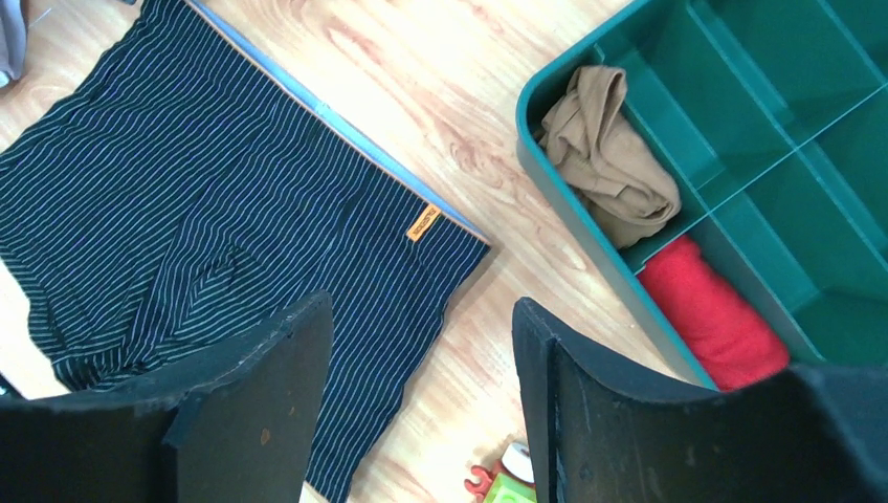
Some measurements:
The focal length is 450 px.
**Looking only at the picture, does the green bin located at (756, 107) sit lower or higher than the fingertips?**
higher

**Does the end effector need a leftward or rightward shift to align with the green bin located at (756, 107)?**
right

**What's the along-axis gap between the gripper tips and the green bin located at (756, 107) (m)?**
around 0.146 meters

